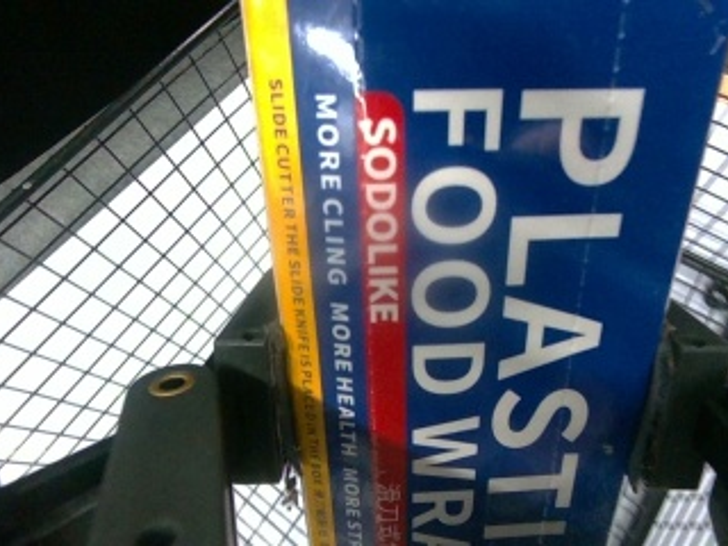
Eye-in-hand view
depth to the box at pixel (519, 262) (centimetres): 5.8
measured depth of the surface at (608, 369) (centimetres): 6.3
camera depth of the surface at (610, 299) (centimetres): 5.9
